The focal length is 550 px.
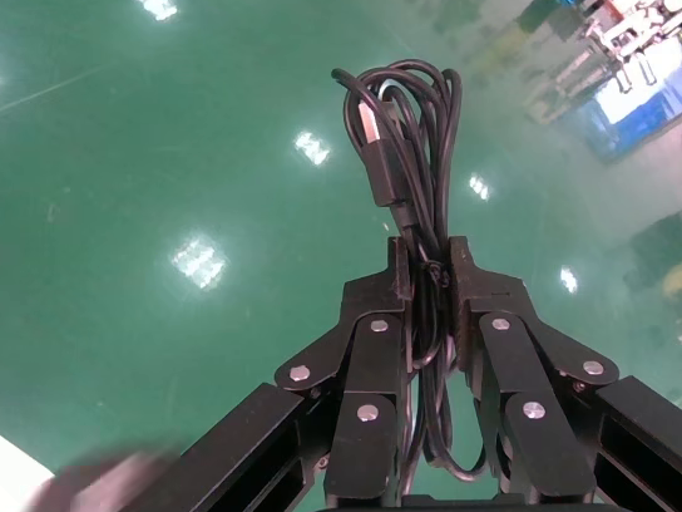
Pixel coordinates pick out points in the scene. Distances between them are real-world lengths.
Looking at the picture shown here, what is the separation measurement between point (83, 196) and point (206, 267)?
0.148 m

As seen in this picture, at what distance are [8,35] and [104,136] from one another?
0.148 metres

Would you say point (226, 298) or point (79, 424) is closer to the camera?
point (79, 424)

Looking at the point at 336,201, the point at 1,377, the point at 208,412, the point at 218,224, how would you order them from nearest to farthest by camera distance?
the point at 1,377
the point at 208,412
the point at 218,224
the point at 336,201

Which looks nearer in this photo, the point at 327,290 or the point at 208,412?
the point at 208,412

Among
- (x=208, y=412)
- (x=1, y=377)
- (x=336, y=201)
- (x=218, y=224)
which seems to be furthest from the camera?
(x=336, y=201)

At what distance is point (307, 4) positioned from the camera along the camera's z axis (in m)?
1.113

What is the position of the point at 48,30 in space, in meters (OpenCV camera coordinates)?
(-0.347, -0.269, 0.683)

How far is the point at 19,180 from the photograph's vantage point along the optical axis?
1.869 feet

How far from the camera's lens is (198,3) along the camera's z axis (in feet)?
2.920

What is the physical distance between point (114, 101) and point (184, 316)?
289 millimetres

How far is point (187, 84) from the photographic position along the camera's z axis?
783mm

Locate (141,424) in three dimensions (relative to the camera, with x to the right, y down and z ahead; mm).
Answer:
(-183, 155, 524)

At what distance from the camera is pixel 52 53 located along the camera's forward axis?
2.197 feet

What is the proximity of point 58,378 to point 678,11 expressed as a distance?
171.76 inches

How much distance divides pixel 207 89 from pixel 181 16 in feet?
0.463

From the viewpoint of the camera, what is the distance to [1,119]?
1.932 ft

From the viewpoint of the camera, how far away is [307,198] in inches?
32.35

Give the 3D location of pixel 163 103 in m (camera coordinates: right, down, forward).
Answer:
(-0.230, -0.200, 0.739)

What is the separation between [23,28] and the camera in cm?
66.3

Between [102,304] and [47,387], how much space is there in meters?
0.094

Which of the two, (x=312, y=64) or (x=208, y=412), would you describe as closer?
(x=208, y=412)

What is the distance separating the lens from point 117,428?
510mm
